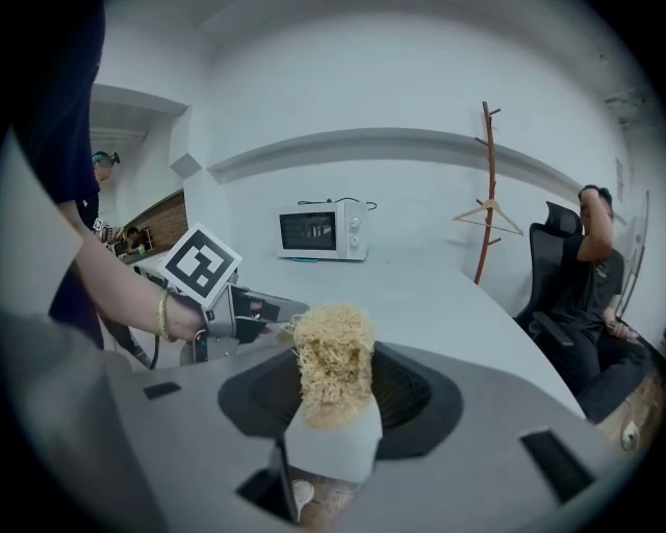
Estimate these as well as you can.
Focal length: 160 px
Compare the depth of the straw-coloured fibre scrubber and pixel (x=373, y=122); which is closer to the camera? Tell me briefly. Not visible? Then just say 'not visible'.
That's the straw-coloured fibre scrubber.

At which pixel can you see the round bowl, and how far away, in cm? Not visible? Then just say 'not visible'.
not visible

